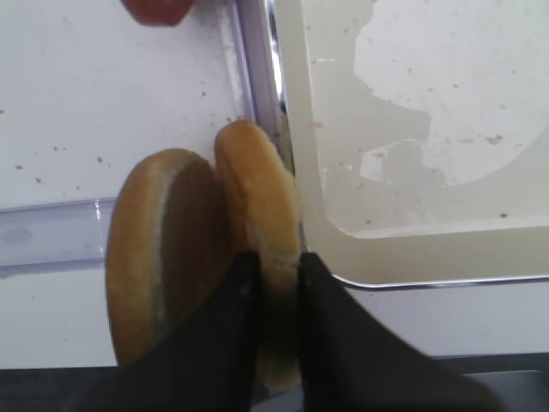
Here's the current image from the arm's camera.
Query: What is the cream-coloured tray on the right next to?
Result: The cream-coloured tray is next to the brown bread-like pieces.
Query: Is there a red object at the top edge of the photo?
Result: Yes, there is.
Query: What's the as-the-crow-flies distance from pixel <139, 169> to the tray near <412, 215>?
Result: About 117 mm.
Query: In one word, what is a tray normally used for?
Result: Holding
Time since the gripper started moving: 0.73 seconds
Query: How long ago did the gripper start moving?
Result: The gripper started moving 0.73 seconds ago.
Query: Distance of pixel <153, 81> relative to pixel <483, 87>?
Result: About 130 mm.
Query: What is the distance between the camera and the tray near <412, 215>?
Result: About 183 mm.
